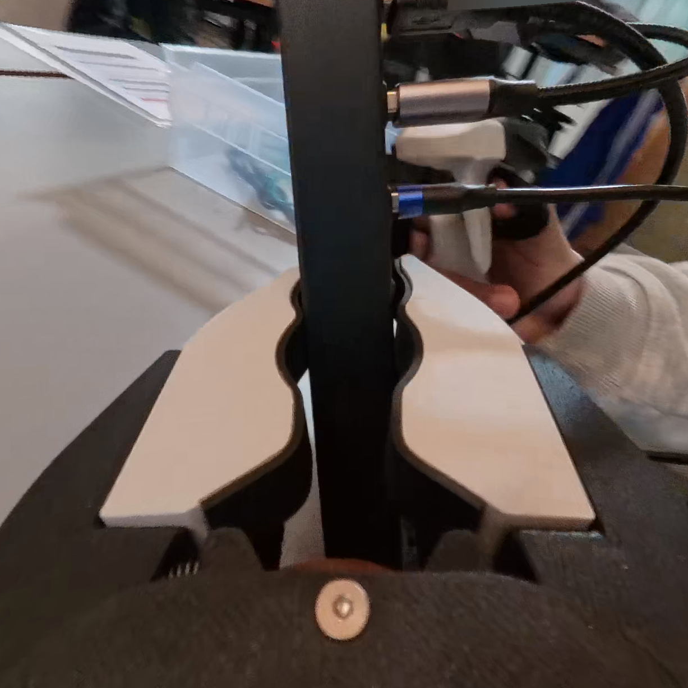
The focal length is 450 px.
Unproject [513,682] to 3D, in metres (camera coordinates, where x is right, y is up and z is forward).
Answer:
(0.017, -0.033, 0.048)

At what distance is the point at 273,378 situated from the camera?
89 millimetres

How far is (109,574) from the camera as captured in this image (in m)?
0.061

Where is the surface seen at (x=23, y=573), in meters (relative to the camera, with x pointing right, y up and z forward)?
(-0.040, -0.028, 0.061)

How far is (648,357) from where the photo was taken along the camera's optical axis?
0.290 m

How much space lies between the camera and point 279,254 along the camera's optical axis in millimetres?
369

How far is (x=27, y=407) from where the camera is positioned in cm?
20.1

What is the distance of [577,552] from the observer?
6.2 cm

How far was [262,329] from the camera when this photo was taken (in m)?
0.101

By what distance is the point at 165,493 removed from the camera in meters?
0.069

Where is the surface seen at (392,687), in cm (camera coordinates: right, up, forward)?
(0.5, -3.3, 4.8)

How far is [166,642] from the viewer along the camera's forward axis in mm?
51

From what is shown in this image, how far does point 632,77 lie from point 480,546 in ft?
0.357
